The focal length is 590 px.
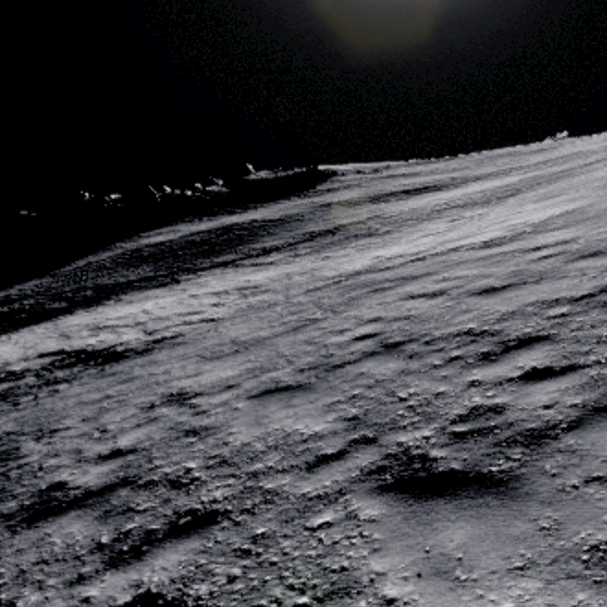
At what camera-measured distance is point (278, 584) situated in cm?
411

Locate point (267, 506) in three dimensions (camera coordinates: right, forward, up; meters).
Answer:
(-0.30, 5.22, -1.80)

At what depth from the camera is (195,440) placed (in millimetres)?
7648

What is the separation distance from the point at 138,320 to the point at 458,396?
64.0 ft

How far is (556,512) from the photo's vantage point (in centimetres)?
369

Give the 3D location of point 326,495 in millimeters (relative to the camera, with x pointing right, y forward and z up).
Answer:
(208, 5008, -1639)

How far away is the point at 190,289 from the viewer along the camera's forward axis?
1147 inches

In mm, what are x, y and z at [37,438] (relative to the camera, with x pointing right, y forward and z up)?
(-4840, 11116, -2485)

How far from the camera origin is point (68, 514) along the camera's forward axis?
6943 millimetres

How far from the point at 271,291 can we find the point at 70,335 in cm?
920

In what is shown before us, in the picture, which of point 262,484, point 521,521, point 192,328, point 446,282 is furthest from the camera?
point 192,328

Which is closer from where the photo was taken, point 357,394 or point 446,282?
point 357,394

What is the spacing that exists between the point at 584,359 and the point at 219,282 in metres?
24.2

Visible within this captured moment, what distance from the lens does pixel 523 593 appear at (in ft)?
10.4

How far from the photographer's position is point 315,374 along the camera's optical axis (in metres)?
8.55

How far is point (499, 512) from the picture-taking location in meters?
3.91

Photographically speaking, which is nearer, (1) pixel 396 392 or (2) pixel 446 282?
(1) pixel 396 392

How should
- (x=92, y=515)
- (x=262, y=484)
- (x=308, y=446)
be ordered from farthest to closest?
1. (x=92, y=515)
2. (x=308, y=446)
3. (x=262, y=484)

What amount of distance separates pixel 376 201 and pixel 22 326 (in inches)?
1096

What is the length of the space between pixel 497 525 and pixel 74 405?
35.2 feet

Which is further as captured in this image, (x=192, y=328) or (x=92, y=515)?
(x=192, y=328)

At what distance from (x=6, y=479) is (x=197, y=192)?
73857 millimetres

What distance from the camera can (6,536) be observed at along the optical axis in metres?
7.06
